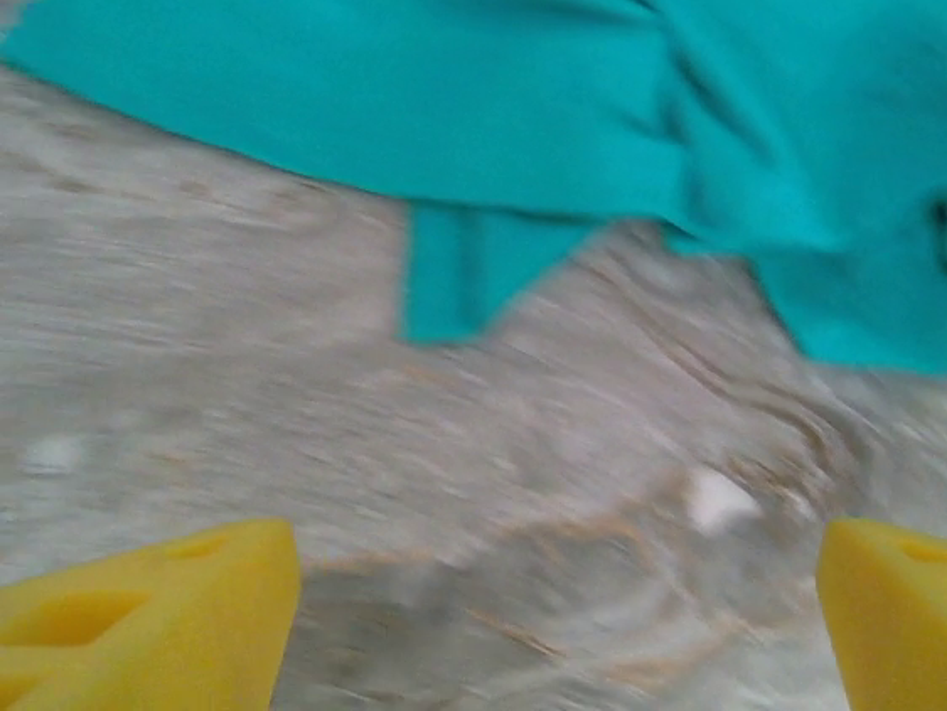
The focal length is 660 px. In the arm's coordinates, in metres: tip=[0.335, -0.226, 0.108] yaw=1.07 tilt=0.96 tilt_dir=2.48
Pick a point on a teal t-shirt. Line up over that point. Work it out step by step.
Teal t-shirt: pixel (590, 88)
Going straight down, the gripper lands at: (480, 603)
Offset right in the image ≈ 0.023 m
Offset up in the image ≈ 0.149 m
Image right, in the arm's axes = (cos(yaw), sin(yaw)) = (cos(1.07), sin(1.07)) = (0.480, 0.877)
Image up, in the arm's axes = (-sin(yaw), cos(yaw)) = (-0.877, 0.480)
Move = offset right × image right + offset up × image up = 0.023 × (0.480, 0.877) + 0.149 × (-0.877, 0.480) = (-0.120, 0.092) m
Target = tip + move = (0.335, -0.226) + (-0.120, 0.092) = (0.215, -0.134) m
Length of the move = √((-0.120)² + 0.092²) = 0.151 m
Lined up before the move (within 0.02 m)? 0.151 ≥ 0.02, so no
